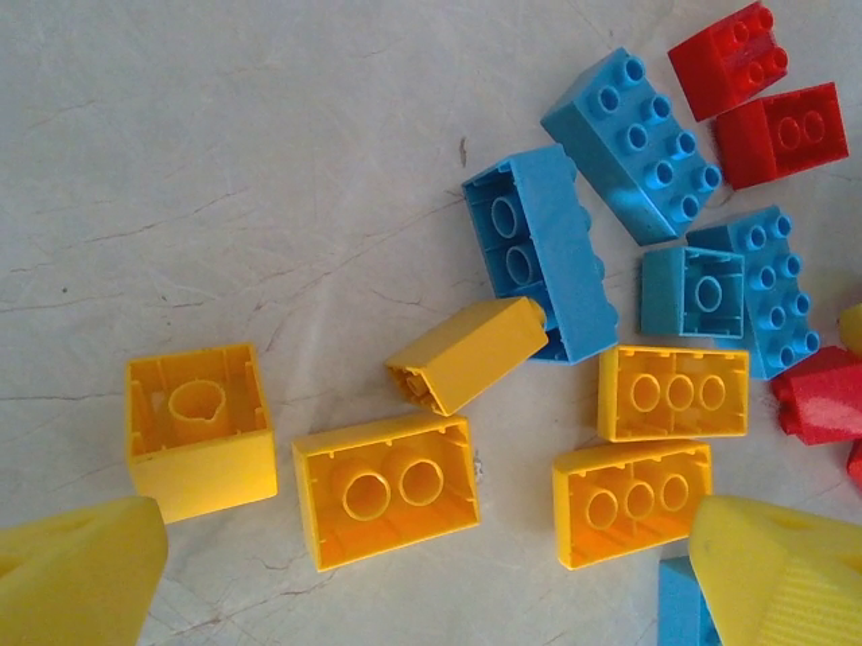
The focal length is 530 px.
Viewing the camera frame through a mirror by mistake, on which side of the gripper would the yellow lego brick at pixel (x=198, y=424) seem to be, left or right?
right
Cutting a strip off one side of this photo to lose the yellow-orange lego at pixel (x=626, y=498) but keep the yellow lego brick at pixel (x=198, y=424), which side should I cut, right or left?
right
